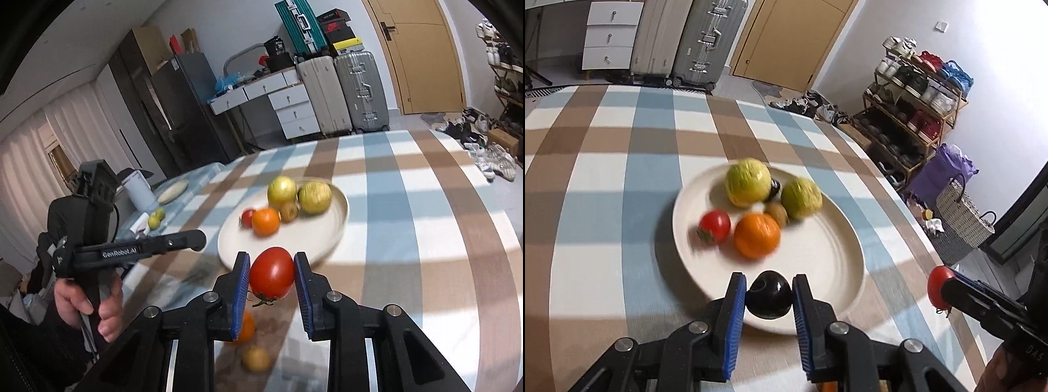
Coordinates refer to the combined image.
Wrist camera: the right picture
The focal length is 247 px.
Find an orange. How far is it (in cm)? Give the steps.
Pixel: (756, 235)
Edges: (741, 254), (771, 218)
Span in the image = sqrt((771 - 741)^2 + (254 - 218)^2) = 47 px
Physical span ≈ 4.1 cm
Depth = focal length * physical span / span in the image = 247 * 4.1 / 47 = 21.5 cm
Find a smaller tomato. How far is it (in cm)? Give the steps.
Pixel: (715, 226)
Edges: (706, 243), (722, 211)
Span in the image = sqrt((722 - 706)^2 + (243 - 211)^2) = 36 px
Physical span ≈ 3.0 cm
Depth = focal length * physical span / span in the image = 247 * 3.0 / 36 = 20.6 cm
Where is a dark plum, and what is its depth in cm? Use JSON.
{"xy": [768, 301], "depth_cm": 11.4}
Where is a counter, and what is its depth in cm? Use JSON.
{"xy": [575, 214], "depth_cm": 17.1}
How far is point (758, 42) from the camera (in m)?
1.873
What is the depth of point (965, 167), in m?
1.034
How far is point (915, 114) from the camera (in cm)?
127.2
